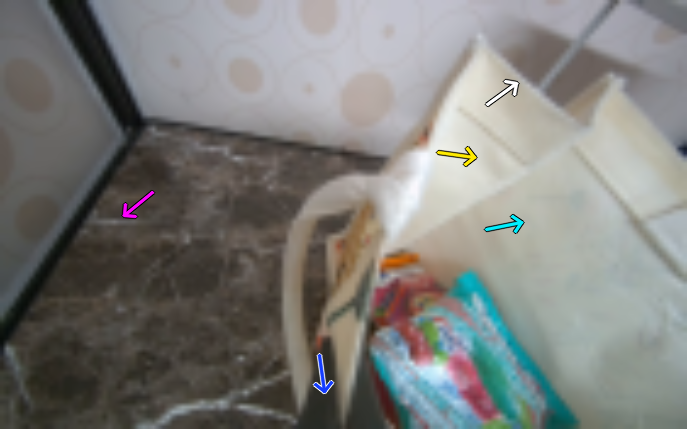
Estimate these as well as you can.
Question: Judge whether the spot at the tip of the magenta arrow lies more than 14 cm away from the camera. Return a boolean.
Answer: True

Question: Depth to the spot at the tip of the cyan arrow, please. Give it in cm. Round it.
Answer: 20 cm.

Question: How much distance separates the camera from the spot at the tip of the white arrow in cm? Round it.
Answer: 11 cm.

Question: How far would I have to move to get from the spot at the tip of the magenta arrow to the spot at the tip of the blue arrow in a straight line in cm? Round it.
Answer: 41 cm.

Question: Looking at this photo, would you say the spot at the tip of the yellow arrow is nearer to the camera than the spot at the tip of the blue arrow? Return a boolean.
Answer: False

